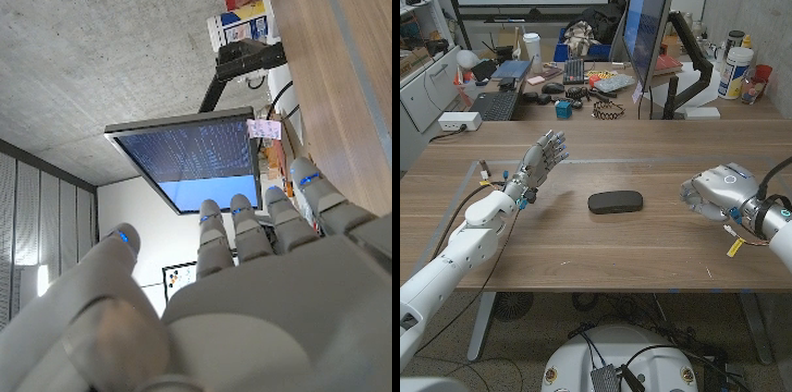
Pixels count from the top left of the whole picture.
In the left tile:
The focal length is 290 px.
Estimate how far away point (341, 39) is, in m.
0.29
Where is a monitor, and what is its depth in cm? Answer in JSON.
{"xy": [192, 158], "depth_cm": 81.5}
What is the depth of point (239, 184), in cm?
96.5
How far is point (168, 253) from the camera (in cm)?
244.7
